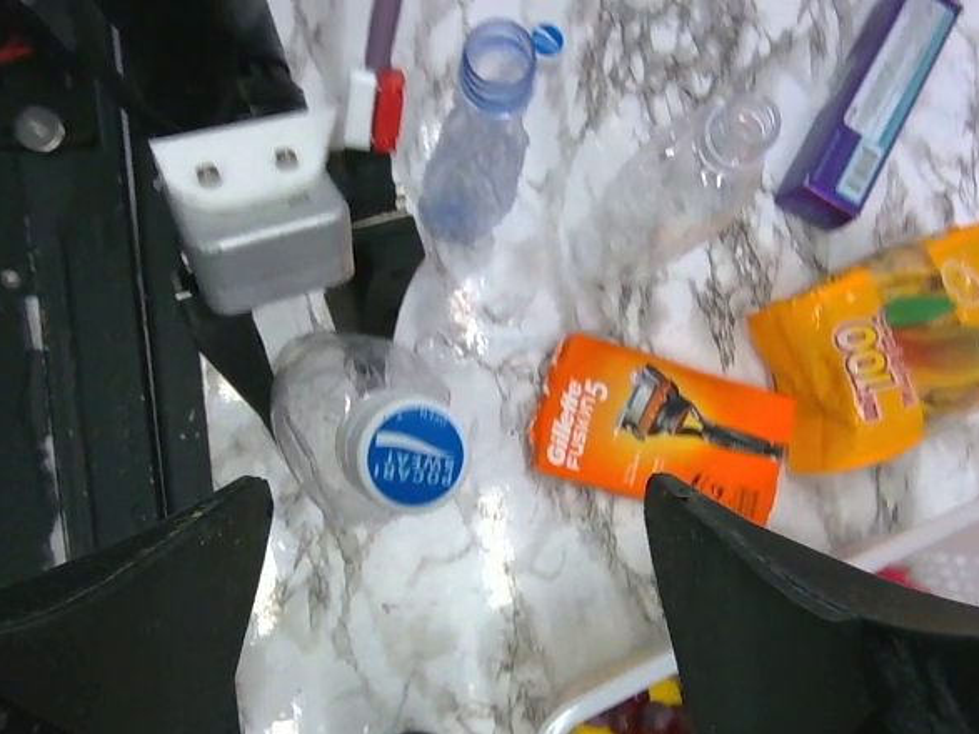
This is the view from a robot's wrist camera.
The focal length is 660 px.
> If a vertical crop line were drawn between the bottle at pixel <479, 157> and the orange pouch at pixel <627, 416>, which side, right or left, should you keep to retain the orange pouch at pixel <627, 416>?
Right.
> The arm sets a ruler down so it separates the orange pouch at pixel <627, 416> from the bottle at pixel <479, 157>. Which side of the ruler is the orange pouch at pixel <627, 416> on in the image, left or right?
Right.
